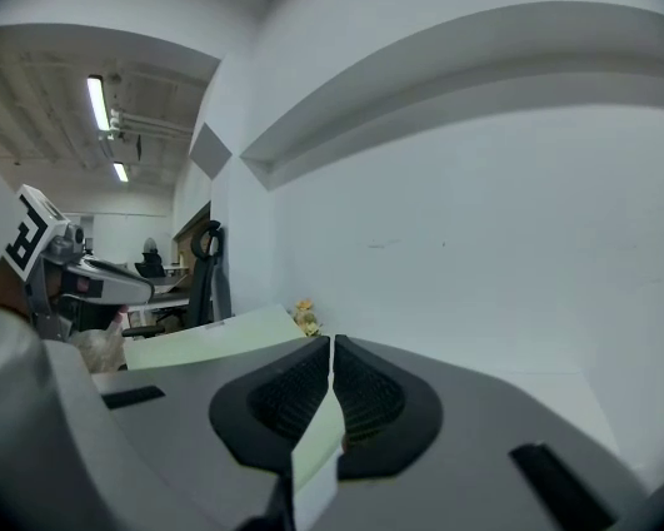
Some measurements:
Question: is the spot at pixel 303,194 more distant from the lens than the spot at pixel 300,77
Yes or no?
Answer: Yes.

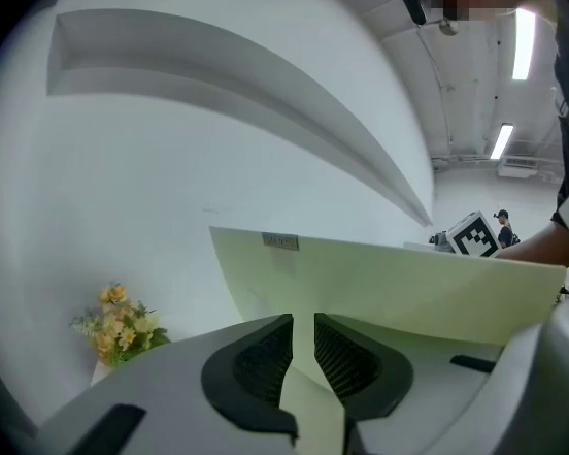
Question: is the spot at pixel 239,141 more distant from the lens than the spot at pixel 291,173
Yes or no?
Answer: No.

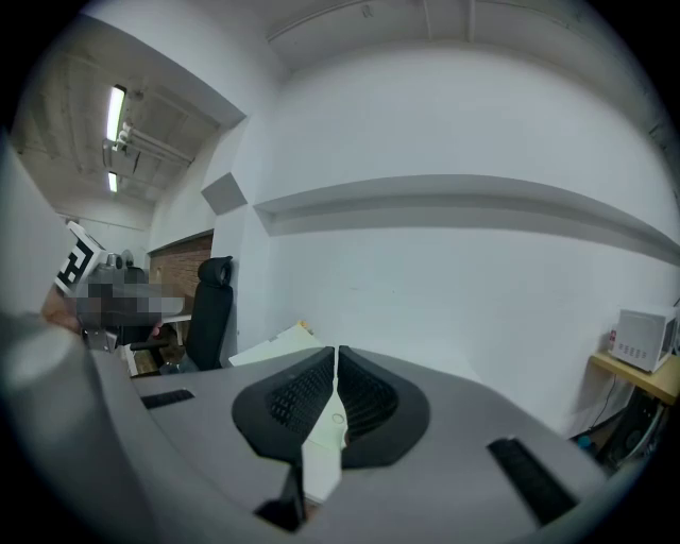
Question: is the spot at pixel 419,308 more distant from the lens than the spot at pixel 308,289
Yes or no?
Answer: No.

